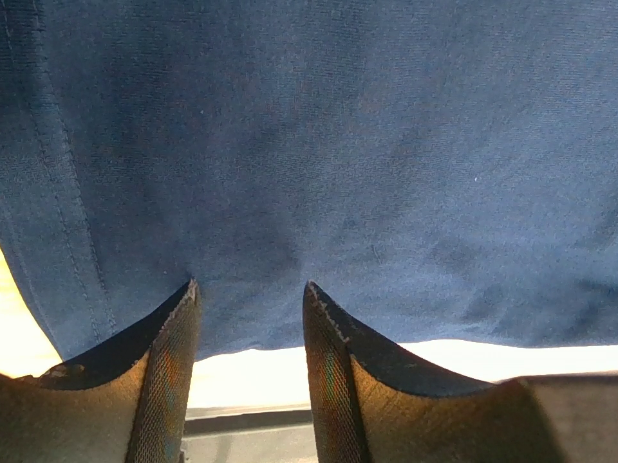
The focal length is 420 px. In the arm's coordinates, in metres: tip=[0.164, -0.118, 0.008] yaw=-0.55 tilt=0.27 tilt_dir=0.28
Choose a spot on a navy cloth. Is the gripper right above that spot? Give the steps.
Navy cloth: pixel (387, 148)
Spot straight below the gripper: (247, 278)
Gap right in the picture ~ 0.044 m
Gap up in the picture ~ 0.049 m
Picture right, in the arm's axes = (cos(yaw), sin(yaw)) = (cos(-0.55), sin(-0.55)) = (0.853, -0.523)
Picture up, in the arm's axes = (-sin(yaw), cos(yaw)) = (0.523, 0.853)
Move = gap right * picture right + gap up * picture up = 0.044 * (0.853, -0.523) + 0.049 * (0.523, 0.853) = (0.063, 0.019) m
Target = tip + move = (0.164, -0.118) + (0.063, 0.019) = (0.227, -0.099) m
Distance to move = sqrt(0.063**2 + 0.019**2) = 0.066 m
Lined up (within 0.02 m)? 0.066 >= 0.02, so no
